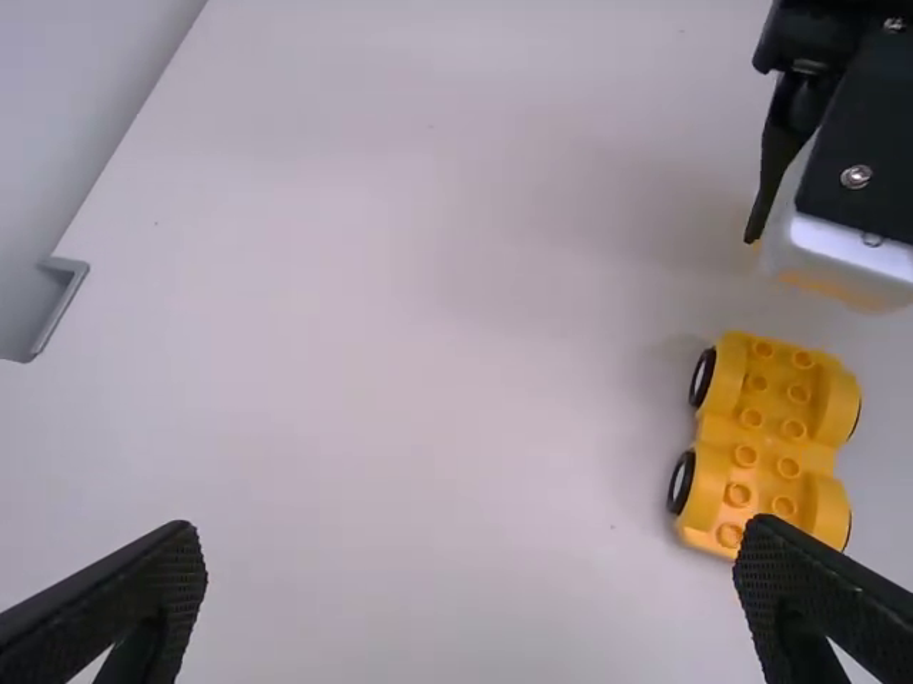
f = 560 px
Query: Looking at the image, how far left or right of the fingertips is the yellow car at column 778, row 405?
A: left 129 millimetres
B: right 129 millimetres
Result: B: right 129 millimetres
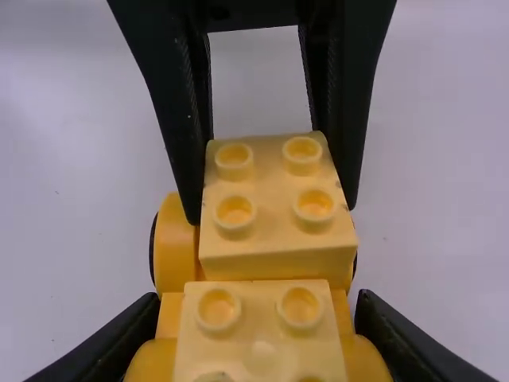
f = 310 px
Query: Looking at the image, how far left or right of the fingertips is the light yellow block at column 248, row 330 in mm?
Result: Left 2 millimetres.
